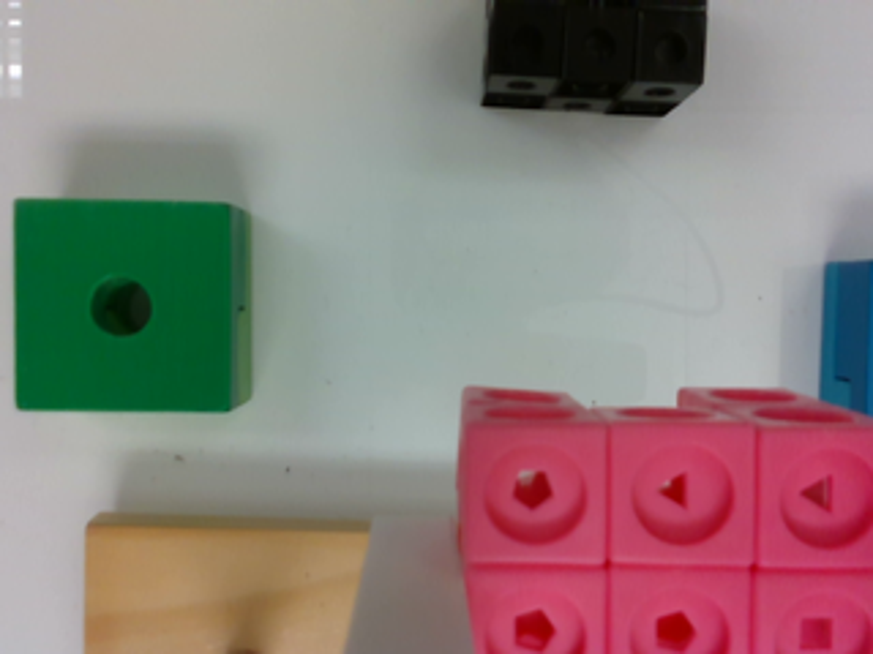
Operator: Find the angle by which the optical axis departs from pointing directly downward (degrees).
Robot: 1 deg
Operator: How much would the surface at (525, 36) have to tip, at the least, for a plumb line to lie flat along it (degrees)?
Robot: 85 deg
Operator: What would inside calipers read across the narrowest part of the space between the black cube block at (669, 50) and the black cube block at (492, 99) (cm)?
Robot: 2.1 centimetres
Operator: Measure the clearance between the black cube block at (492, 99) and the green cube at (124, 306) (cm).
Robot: 7.7 centimetres
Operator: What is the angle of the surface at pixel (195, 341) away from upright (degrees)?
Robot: 89 deg
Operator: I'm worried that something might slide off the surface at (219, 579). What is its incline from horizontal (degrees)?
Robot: 2 deg
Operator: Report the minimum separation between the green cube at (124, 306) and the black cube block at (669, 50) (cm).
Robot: 11.0 centimetres
